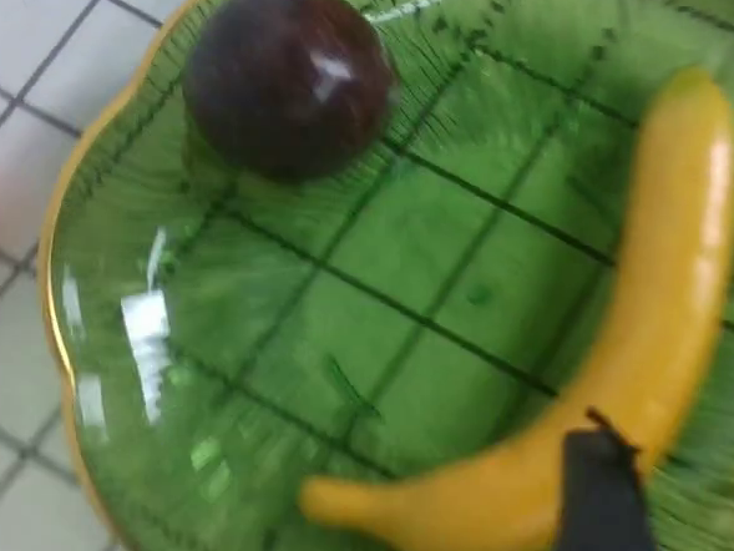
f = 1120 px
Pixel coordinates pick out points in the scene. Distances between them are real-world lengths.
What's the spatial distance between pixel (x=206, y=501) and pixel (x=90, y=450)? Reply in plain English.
Close to 35 millimeters.
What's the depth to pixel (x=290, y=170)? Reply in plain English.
Roughly 319 millimeters from the viewpoint.
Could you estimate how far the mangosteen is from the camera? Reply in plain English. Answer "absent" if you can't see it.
Estimated at 301 millimeters.
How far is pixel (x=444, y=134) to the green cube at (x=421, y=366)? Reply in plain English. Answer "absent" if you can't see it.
absent
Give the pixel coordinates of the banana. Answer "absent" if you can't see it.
(x=641, y=354)
